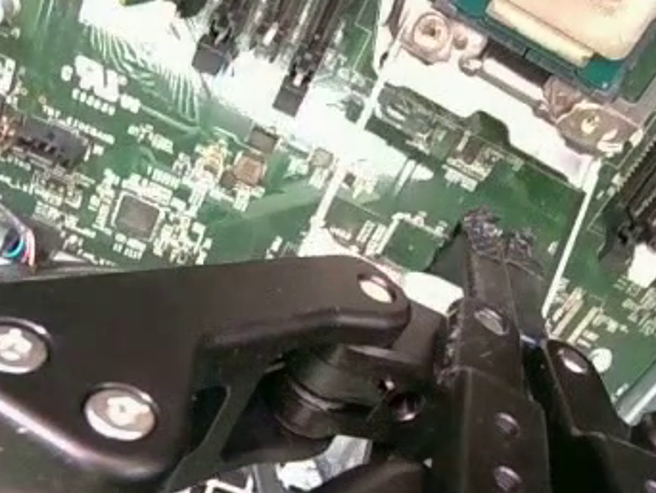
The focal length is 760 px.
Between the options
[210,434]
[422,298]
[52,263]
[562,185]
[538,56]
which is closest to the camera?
[210,434]

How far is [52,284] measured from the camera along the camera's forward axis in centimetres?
8.5

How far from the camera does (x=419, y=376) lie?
0.109 m

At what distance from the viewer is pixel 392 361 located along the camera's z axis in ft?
0.354

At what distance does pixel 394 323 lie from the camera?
109 millimetres

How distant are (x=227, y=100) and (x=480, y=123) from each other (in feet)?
0.218

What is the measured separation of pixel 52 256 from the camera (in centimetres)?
23.5

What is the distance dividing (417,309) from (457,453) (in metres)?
0.046

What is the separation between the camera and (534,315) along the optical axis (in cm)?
13.6

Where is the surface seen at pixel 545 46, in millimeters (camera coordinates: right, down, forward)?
(53, -48, 184)

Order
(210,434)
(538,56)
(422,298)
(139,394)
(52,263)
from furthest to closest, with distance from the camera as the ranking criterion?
1. (52,263)
2. (538,56)
3. (422,298)
4. (210,434)
5. (139,394)

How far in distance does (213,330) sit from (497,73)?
4.89 inches

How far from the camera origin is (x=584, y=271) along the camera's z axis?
220 millimetres

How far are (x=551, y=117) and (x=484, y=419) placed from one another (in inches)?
4.83

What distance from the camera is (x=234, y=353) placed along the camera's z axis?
92 millimetres

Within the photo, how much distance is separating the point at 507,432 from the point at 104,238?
0.170 metres

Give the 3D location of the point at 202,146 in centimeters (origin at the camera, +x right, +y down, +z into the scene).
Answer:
(-3.3, -2.7, 21.5)

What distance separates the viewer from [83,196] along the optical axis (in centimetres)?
22.7

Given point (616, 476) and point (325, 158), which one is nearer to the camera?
point (616, 476)

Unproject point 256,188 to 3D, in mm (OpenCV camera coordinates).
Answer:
(-19, -16, 219)

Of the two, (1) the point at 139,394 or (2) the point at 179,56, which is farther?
(2) the point at 179,56

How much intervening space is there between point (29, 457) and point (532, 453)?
0.173 feet

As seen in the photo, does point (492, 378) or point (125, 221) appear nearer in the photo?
point (492, 378)
